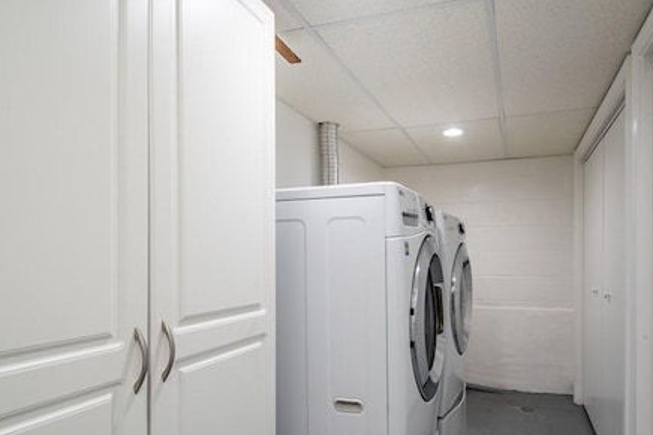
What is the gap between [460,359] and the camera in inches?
95.9

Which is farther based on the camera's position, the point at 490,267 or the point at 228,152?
the point at 490,267

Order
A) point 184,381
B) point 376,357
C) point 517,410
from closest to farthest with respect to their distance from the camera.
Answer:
point 184,381, point 376,357, point 517,410

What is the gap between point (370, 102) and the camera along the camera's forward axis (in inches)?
98.9

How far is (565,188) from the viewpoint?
3.60 m

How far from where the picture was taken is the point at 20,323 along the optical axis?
26.3 inches

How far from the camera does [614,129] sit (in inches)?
87.4

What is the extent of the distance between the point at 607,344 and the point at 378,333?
6.09 feet

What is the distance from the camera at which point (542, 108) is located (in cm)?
249

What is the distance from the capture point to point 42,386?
688 mm

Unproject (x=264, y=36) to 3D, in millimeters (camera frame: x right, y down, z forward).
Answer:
(-190, -583, 1353)

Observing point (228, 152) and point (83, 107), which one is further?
point (228, 152)

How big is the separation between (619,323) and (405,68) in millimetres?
1822

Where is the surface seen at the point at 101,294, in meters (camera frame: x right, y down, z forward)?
(-0.42, 0.15, 0.78)

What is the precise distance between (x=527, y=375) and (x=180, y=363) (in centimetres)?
370

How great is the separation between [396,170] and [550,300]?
209cm

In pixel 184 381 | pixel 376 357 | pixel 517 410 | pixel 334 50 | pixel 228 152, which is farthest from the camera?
pixel 517 410

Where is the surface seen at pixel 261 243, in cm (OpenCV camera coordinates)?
(-20, 9, 125)

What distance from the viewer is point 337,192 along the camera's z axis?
4.97 feet

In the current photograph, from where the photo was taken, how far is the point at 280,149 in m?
2.54

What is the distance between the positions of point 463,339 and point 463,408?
0.51m

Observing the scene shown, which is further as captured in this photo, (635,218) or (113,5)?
(635,218)

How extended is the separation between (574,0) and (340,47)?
97 cm
